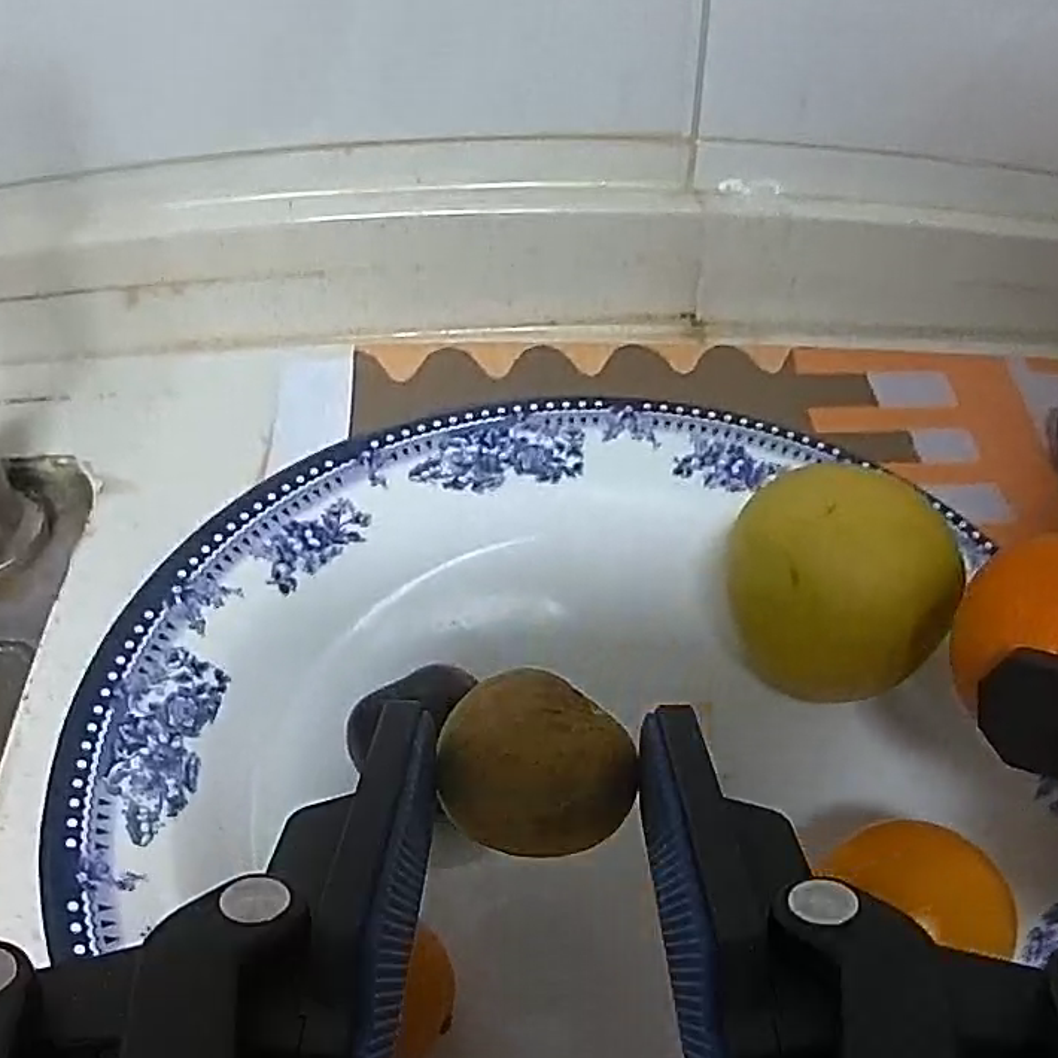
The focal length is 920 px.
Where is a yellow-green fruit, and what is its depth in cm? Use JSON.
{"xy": [848, 578], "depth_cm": 15.7}
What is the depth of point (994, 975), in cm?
6.8
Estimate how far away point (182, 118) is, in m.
0.251
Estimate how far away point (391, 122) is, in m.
0.260
